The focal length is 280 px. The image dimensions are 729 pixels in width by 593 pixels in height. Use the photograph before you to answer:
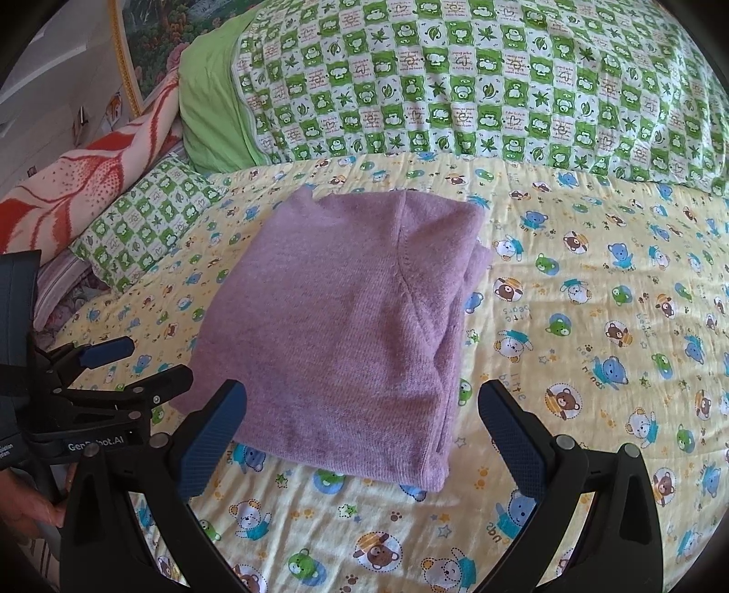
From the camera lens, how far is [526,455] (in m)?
0.066

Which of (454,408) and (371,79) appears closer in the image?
(454,408)

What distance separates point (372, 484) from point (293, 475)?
0.189 ft

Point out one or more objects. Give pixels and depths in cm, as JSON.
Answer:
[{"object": "green checked duvet", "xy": [479, 96], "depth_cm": 30.9}]

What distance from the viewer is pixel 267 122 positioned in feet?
1.524

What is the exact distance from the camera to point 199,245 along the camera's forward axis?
460 millimetres

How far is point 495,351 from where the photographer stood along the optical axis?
0.218m

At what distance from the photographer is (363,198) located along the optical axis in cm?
30.9

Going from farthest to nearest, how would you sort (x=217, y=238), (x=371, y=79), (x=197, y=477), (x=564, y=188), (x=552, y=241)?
(x=217, y=238)
(x=371, y=79)
(x=564, y=188)
(x=552, y=241)
(x=197, y=477)

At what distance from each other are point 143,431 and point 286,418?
0.097 m

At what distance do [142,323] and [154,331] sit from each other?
0.052 metres

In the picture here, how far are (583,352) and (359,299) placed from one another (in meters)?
0.194

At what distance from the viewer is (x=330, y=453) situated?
150mm

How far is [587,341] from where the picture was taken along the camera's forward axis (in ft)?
0.601

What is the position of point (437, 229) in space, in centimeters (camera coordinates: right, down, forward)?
(6.7, -6.3, 23.8)

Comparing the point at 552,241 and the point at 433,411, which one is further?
the point at 552,241

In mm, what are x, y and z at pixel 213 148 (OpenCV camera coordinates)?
(-363, -371, 544)

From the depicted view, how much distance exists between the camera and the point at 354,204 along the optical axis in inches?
12.47
